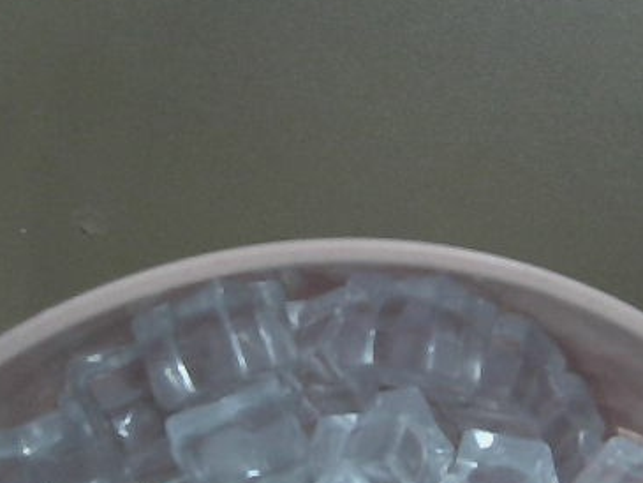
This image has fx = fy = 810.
- measured depth of point (x=376, y=254): 5.0 inches
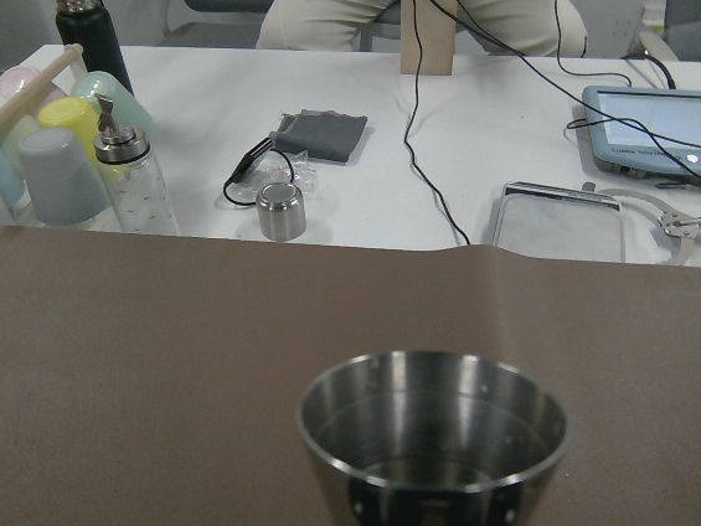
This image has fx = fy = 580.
- measured depth of point (x=547, y=503): 14.0 inches
